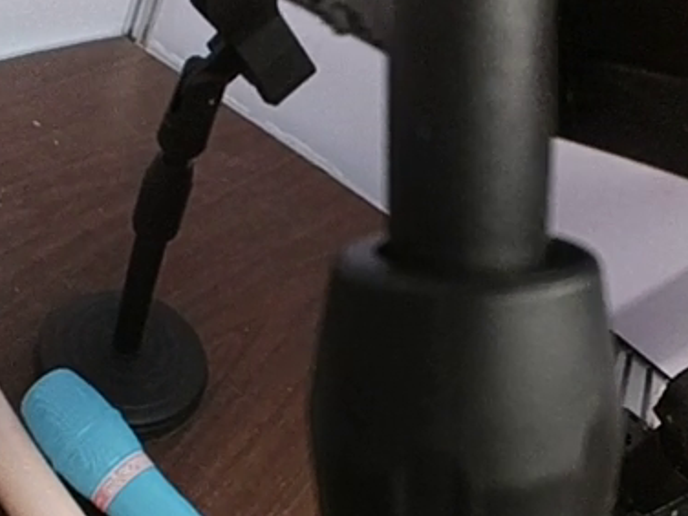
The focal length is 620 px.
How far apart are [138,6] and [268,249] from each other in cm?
45.2

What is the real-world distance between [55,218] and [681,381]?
475 millimetres

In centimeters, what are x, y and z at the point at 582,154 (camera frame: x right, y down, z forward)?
(23.5, -10.8, 58.0)

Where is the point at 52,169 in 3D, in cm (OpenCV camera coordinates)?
(-24.7, -7.9, 48.4)

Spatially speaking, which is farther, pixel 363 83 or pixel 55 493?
pixel 363 83

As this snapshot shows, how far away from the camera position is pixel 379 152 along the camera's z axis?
2.267 feet

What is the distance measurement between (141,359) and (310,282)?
180 millimetres

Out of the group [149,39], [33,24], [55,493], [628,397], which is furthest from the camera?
[149,39]

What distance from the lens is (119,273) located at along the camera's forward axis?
428 millimetres

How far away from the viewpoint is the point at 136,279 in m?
0.32

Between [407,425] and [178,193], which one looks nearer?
[407,425]

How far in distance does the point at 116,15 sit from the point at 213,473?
24.63 inches

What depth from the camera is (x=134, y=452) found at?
0.28 metres

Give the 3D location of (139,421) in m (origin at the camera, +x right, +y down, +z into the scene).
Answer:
(-0.116, 0.087, 0.325)

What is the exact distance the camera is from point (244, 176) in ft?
1.91

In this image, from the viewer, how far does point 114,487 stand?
26.6cm

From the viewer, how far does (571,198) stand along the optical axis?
0.60 m

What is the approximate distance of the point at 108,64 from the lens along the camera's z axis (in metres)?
0.66

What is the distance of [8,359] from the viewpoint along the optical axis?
1.102 feet

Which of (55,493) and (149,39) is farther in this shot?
(149,39)

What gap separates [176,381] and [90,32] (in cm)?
54.5

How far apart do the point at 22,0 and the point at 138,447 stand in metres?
0.55

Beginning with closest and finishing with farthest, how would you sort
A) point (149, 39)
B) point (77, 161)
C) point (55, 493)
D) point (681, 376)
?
point (55, 493) < point (681, 376) < point (77, 161) < point (149, 39)
